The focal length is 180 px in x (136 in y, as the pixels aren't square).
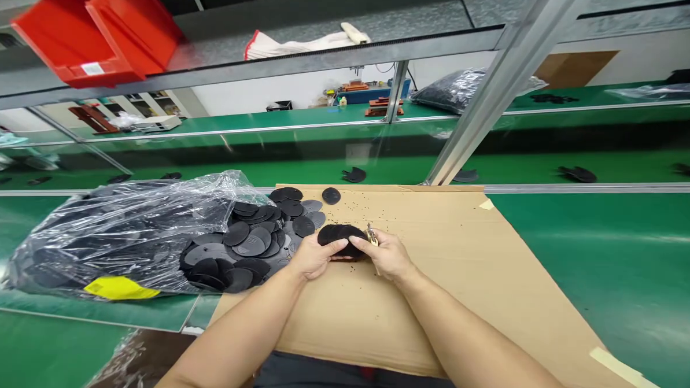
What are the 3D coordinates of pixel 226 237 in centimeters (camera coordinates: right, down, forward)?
(-24.8, 12.1, 34.4)

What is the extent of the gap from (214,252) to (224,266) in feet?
0.15

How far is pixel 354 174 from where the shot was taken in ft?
1.94

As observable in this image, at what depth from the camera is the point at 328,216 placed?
1.520 feet

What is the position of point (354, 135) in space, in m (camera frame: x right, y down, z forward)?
(0.072, -0.712, 1.677)

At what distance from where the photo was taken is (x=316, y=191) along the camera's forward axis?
0.52 meters

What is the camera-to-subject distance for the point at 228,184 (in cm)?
35.8

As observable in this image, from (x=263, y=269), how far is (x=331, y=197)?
0.903 ft

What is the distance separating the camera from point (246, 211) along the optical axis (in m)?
0.41

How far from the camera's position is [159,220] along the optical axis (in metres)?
0.29

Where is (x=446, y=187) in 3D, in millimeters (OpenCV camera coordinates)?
(253, -21, 519)

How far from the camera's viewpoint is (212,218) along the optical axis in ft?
1.14

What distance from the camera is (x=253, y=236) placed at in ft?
1.15

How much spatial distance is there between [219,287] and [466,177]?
67.8 cm

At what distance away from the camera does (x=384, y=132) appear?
40.29 inches
